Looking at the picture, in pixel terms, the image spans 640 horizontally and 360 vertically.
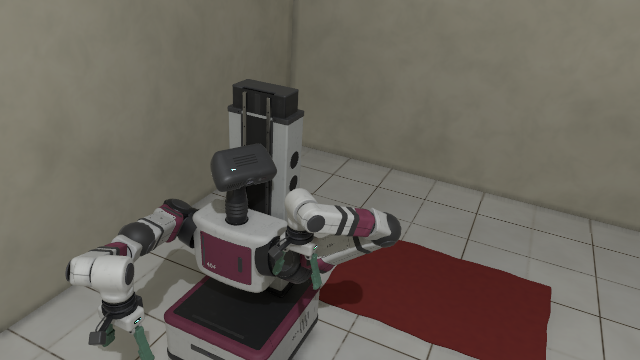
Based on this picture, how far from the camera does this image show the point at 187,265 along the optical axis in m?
2.07

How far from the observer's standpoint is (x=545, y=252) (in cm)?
235.3

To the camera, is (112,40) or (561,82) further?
(561,82)

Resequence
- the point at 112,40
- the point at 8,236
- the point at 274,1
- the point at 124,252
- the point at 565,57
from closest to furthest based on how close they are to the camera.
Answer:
the point at 124,252, the point at 8,236, the point at 112,40, the point at 565,57, the point at 274,1

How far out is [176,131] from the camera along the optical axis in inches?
88.60

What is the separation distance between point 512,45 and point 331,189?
128.1 cm

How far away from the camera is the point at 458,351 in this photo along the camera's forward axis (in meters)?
1.73

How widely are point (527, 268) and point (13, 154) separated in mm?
2184

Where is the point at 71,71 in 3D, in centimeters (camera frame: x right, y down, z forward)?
(-88.7, -38.7, 165.6)

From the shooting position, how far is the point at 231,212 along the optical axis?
1334 mm

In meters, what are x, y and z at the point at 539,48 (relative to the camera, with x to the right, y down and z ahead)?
(1.163, -0.697, 2.459)

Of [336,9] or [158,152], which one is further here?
[336,9]

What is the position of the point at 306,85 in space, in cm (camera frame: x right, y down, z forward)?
(-9.1, -64.1, 314.5)

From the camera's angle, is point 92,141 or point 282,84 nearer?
point 92,141

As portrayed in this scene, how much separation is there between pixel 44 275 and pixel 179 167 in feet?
2.59

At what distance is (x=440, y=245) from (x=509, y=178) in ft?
2.55

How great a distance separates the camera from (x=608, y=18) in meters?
2.28

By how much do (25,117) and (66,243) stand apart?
0.54 meters

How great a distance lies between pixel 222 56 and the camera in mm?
2430

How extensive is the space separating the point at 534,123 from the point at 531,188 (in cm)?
40.2

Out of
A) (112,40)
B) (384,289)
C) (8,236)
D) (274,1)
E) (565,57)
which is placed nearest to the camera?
(8,236)

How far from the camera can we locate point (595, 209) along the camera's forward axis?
2.65 metres

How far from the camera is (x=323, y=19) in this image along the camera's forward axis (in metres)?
2.91
